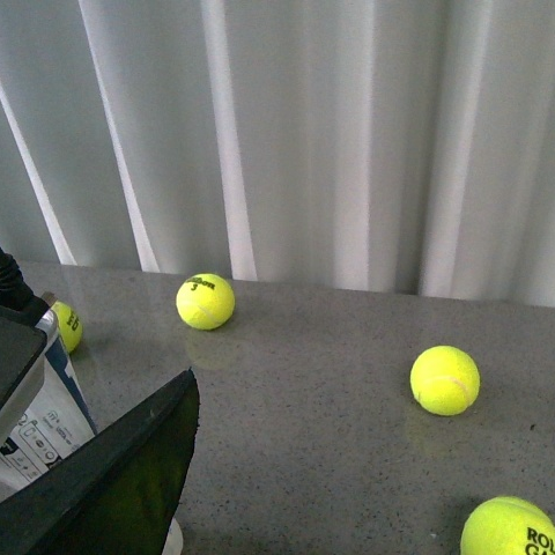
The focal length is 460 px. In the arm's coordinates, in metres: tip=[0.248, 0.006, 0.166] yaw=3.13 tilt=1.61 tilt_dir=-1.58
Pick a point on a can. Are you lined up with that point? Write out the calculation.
Can: at (37, 422)
Going straight down, the gripper lands: below the picture
Error right in the picture ~ -0.167 m
Error up in the picture ~ 0.093 m
Picture right, in the arm's axes = (cos(yaw), sin(yaw)) = (cos(3.13), sin(3.13)) = (-1.000, 0.012)
Picture up, in the arm's axes = (-sin(yaw), cos(yaw)) = (-0.012, -1.000)
Move = error right * picture right + error up * picture up = -0.167 * (-1.000, 0.012) + 0.093 * (-0.012, -1.000) = (0.166, -0.095) m
Goal = tip + move = (0.248, 0.006) + (0.166, -0.095) = (0.414, -0.089) m
Length of the move = sqrt(0.166**2 + (-0.095)**2) = 0.191 m
Lined up (within 0.02 m)? 0.191 >= 0.02, so no
